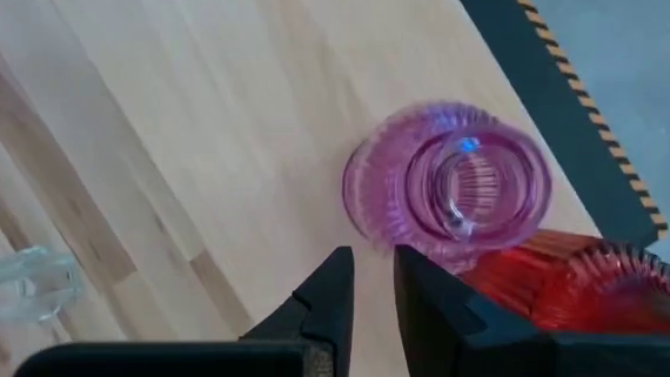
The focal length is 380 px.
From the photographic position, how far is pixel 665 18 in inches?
48.32

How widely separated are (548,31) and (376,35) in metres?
1.277

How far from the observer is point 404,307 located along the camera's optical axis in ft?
0.299

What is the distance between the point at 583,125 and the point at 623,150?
0.545 feet

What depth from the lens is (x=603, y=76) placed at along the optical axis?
1.225 m

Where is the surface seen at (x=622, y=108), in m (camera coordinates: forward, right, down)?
(1.224, 0.939, -0.261)

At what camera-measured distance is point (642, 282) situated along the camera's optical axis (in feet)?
0.393

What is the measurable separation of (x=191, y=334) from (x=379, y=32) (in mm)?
313

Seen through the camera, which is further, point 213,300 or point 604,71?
point 604,71

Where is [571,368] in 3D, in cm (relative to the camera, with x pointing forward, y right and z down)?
(3.5, 2.3, 1.7)

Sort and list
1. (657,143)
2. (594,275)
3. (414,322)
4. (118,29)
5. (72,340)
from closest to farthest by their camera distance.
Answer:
(414,322) → (594,275) → (118,29) → (72,340) → (657,143)

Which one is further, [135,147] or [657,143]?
[657,143]

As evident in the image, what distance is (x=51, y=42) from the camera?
1.178 feet

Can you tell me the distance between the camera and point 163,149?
0.702 feet

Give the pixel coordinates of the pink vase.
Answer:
[449, 189]

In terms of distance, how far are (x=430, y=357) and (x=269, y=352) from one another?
0.050 meters

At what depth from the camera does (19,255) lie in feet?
1.166

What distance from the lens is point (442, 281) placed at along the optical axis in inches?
3.14
